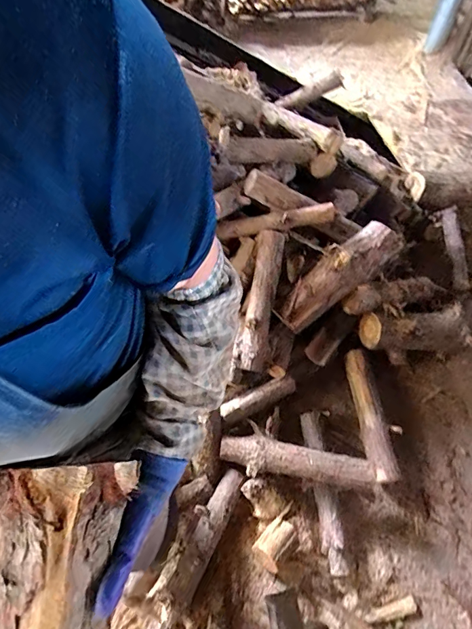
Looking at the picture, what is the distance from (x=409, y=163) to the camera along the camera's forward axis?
2262mm

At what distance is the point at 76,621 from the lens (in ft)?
1.12

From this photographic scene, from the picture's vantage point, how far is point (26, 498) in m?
0.35

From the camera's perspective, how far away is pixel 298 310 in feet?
4.52

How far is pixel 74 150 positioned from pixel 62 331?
12.1 centimetres

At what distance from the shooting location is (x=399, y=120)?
2.45m

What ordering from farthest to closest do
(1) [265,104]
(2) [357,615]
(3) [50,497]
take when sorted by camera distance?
(1) [265,104]
(2) [357,615]
(3) [50,497]

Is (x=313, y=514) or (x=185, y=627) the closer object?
(x=185, y=627)

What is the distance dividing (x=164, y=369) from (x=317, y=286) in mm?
1013

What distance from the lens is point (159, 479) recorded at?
43.3cm

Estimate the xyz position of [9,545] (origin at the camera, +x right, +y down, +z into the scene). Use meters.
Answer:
(-0.204, 0.208, 0.344)

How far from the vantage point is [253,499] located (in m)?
1.24

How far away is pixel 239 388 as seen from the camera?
147.7 cm

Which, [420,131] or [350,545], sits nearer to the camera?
[350,545]

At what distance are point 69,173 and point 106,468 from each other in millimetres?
307

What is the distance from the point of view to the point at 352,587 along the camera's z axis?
1174 mm

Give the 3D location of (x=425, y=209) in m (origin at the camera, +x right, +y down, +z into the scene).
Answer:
(0.980, -0.545, 1.978)

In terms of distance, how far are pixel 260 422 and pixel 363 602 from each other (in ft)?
2.00

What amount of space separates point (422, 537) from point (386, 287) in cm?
87.2

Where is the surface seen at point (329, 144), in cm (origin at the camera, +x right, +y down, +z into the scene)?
(37.4, -67.9, 152.4)

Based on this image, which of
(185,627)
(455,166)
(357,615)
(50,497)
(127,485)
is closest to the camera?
(50,497)

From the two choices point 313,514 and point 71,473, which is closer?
point 71,473

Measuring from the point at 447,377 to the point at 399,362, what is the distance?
0.20 m
